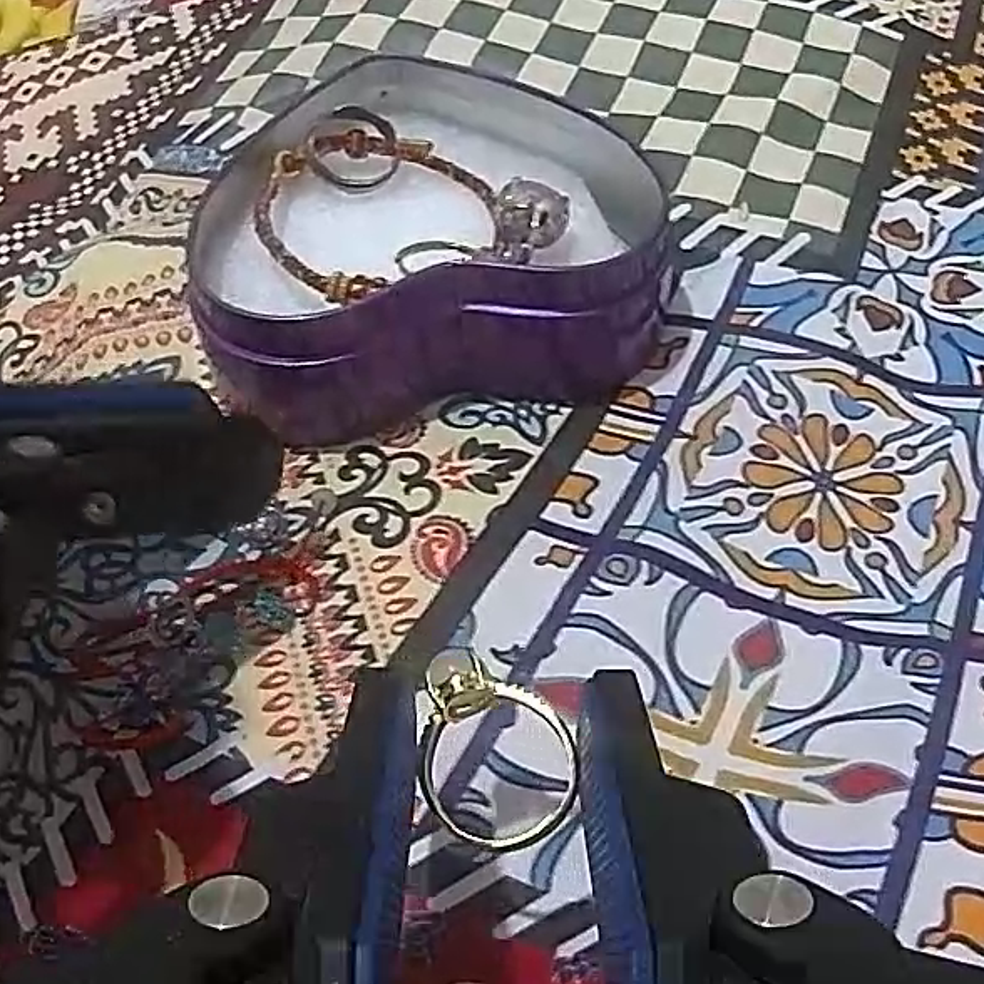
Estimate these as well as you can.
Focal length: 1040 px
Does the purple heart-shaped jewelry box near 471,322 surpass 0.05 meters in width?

Yes.

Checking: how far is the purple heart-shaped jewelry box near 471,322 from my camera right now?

20.1 centimeters.

